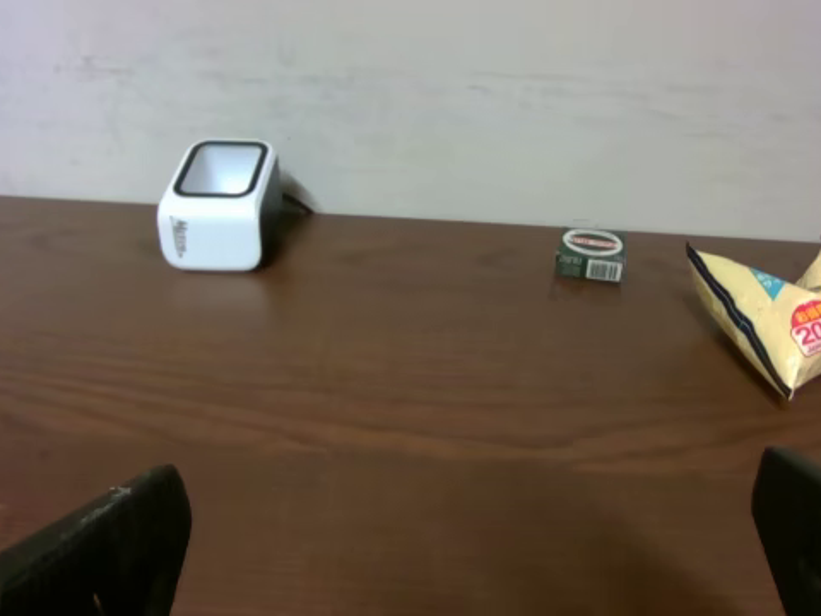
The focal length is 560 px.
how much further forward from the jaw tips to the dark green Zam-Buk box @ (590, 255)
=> 41.0 centimeters.
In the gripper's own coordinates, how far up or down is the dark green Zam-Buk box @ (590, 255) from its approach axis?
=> 9.8 centimeters down.
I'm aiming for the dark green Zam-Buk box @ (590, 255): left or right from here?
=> Right.
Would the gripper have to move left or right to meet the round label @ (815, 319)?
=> Right.
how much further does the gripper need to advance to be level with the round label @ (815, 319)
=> 25.6 centimeters.
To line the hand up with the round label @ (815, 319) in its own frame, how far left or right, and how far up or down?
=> 23.3 centimeters right and 8.7 centimeters down.
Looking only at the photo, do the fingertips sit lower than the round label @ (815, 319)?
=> Yes.
